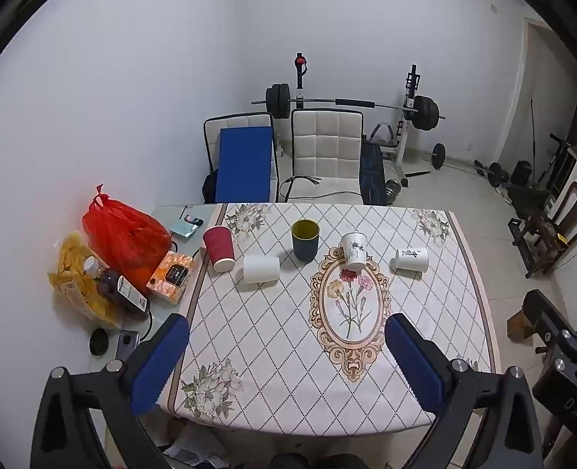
In this picture, how far from the camera is the patterned tablecloth at <284, 330>?
A: 753 millimeters
B: 377 millimeters
C: 1064 millimeters
D: 533 millimeters
D

Check whether the black character at <412, 258> lies at a greater depth than the surface at <356, 67>.
A: Yes
B: No
B

How far away does the barbell rack at <355, 103> sit from the point where this was shot?
A: 2916 millimeters
B: 1725 millimeters
B

Which has the larger distance to the camera, the dark bottle at <119, 287> or the red plastic bag at <126, 234>?
A: the dark bottle
B: the red plastic bag
B

Need the farther of the surface at <402, 185> and the plain white cup at <261, 269> from the camera.
A: the plain white cup at <261, 269>
B: the surface at <402, 185>
B

How far into the scene is the surface at <303, 113>, counting from the camera?
A: 1167 millimeters
B: 744 millimeters
A

What distance is there between the patterned tablecloth at <284, 330> and the surface at <391, 355>?
A: 626 millimeters
B: 265 millimeters
C: 407 millimeters
B

How far from the camera would you say the orange box at <170, 272> is?
A: 593 millimeters
B: 328 millimeters
C: 1074 millimeters
D: 181 millimeters
A

